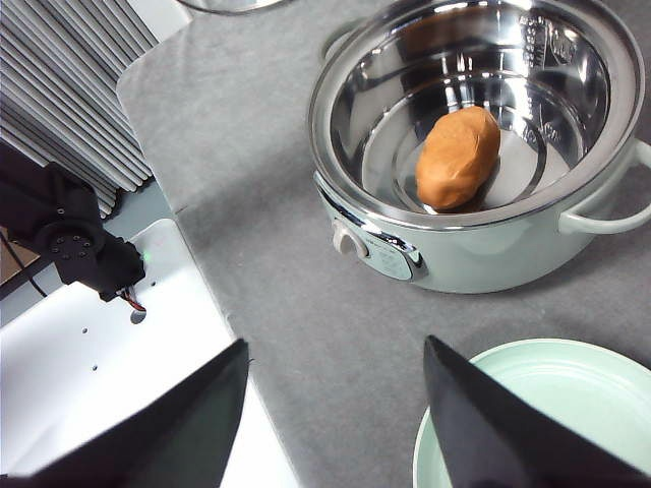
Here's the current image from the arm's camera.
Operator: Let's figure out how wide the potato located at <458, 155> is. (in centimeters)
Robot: 6.0 cm
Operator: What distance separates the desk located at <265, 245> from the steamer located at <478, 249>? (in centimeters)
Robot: 25.4 cm
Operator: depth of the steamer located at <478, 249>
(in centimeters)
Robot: 31.5 cm
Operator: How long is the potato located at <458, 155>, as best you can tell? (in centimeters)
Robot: 8.9 cm
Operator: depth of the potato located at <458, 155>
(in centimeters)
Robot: 35.6 cm
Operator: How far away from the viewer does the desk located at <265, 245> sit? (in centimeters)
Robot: 50.1 cm
